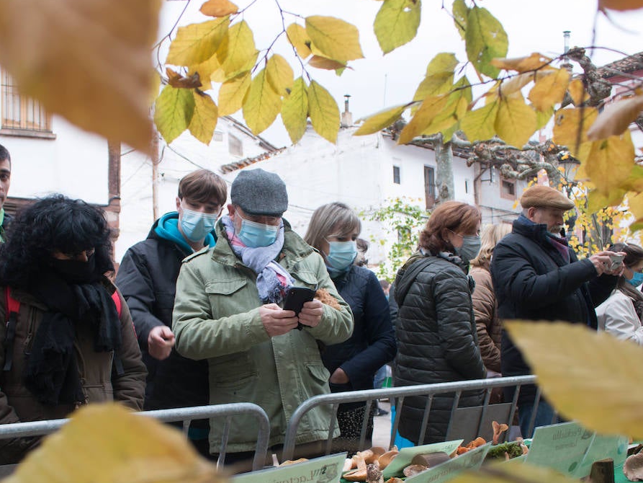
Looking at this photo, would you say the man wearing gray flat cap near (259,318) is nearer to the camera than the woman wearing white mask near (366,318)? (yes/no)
Yes.
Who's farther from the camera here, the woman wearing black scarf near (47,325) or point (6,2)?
The woman wearing black scarf near (47,325).
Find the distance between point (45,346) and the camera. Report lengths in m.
2.558 m.
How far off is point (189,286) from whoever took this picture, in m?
2.902 m.
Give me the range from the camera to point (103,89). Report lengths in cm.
81.9 cm.
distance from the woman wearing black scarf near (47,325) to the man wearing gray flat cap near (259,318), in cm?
60.4 cm.
